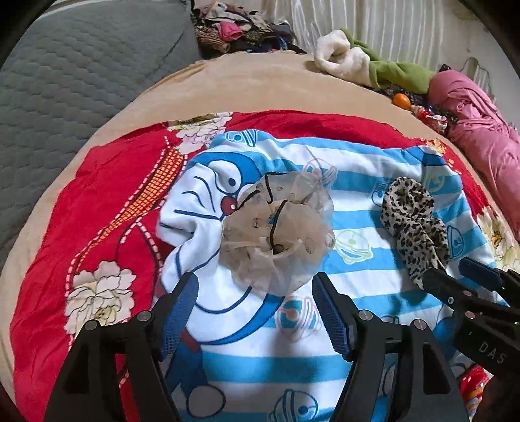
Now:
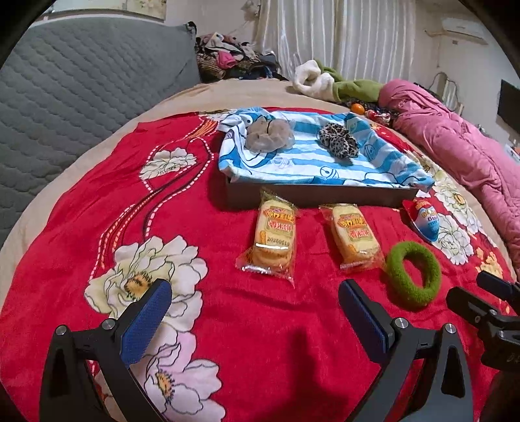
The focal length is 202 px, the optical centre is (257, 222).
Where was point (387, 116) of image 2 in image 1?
[444, 121]
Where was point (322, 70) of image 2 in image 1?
[351, 44]
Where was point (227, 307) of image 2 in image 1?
out of view
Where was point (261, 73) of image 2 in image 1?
[273, 45]
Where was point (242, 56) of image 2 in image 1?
[250, 26]
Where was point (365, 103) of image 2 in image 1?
[411, 94]
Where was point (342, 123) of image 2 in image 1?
[418, 172]
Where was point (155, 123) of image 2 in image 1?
[107, 151]
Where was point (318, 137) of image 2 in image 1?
[375, 201]
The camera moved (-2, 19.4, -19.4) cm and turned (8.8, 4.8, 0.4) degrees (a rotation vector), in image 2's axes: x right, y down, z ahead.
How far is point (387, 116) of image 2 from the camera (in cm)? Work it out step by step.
Same point in image 1: (444, 121)
Lens distortion: too large to triangulate
Depth ≈ 61.8 cm
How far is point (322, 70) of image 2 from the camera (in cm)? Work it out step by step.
Same point in image 1: (351, 44)
Lens distortion: too large to triangulate
Depth ≈ 87.5 cm
